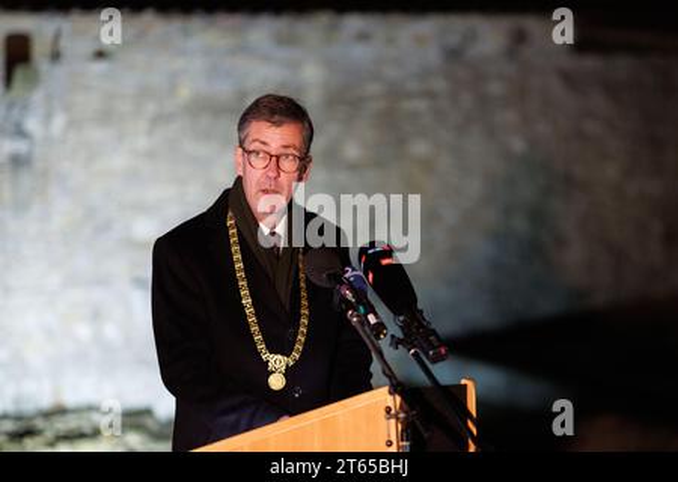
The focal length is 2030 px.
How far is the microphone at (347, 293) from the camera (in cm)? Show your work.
Opposite edges: (307, 249), (387, 331)
Physical span across the line of sight ≈ 32.6 cm
Span in the image = √((387 − 307)² + (331 − 249)²) = 115 px
Distance = focal length × physical span / span in the image = 2030 × 32.6 / 115 = 575.5 cm
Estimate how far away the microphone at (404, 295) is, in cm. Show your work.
Opposite edges: (369, 242), (433, 363)
Physical span across the line of sight ≈ 36.8 cm
Span in the image = √((433 − 369)² + (363 − 242)²) = 137 px
Distance = focal length × physical span / span in the image = 2030 × 36.8 / 137 = 545.3 cm
